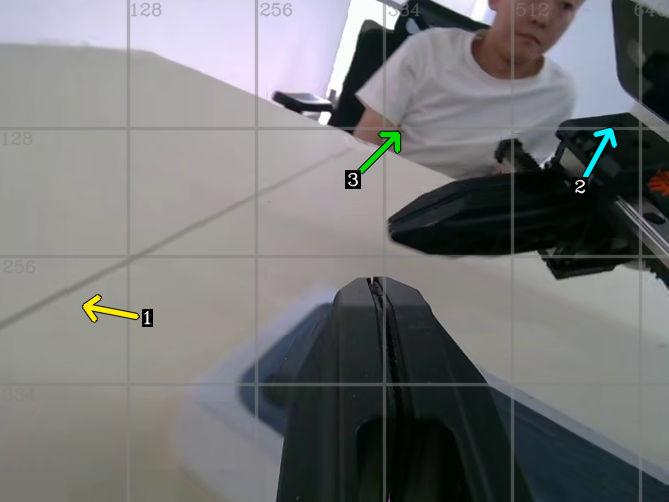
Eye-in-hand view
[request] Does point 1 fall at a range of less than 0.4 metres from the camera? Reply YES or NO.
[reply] YES
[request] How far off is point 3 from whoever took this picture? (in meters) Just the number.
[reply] 0.902
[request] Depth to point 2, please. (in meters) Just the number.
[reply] 0.155
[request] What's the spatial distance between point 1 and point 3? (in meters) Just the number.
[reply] 0.802
